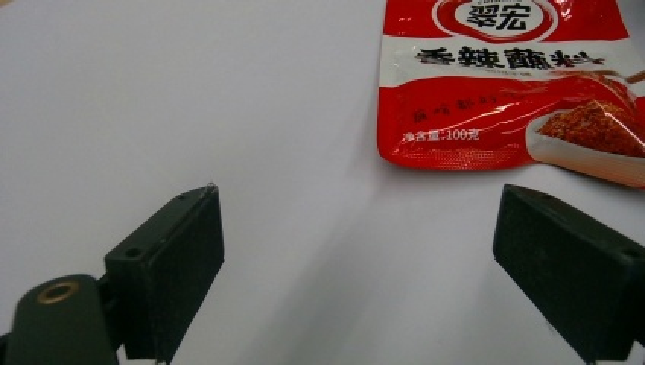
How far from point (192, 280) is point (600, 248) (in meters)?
0.088

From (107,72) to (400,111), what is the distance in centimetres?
21.2

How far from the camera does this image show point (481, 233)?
0.157 metres

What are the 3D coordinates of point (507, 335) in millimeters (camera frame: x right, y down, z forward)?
(75, 63, 134)

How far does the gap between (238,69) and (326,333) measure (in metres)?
0.181

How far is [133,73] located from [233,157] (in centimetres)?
11.5

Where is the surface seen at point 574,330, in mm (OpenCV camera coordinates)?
(55, 32, 71)

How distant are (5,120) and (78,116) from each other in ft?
0.165

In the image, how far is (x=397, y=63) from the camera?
0.220 m

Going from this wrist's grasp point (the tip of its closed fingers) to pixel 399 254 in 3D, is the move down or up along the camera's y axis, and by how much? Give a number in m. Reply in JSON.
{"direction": "down", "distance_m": 0.026}

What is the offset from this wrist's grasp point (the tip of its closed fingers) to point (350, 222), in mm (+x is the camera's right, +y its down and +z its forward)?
(4, 13, 51)

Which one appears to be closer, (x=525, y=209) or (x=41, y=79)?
(x=525, y=209)

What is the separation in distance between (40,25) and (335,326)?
340mm

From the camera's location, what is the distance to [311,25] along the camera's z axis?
9.89 inches

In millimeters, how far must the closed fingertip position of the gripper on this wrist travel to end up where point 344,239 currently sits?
51

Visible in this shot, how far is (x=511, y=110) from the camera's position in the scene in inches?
6.46

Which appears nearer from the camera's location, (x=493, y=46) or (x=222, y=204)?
(x=222, y=204)

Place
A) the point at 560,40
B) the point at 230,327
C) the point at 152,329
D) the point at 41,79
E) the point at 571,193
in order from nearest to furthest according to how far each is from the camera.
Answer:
the point at 152,329
the point at 230,327
the point at 571,193
the point at 560,40
the point at 41,79

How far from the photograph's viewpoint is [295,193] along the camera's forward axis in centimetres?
17.6

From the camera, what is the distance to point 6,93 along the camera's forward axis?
0.234 meters

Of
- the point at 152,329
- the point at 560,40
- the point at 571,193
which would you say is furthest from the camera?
the point at 560,40

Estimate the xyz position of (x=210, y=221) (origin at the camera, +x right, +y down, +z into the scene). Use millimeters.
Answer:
(-30, 10, 88)

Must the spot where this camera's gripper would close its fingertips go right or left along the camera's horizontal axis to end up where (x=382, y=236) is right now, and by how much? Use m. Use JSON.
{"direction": "right", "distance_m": 0.019}

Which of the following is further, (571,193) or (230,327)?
(571,193)

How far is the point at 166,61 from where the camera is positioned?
240 millimetres

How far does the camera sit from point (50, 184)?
190 millimetres

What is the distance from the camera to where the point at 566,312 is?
73 mm
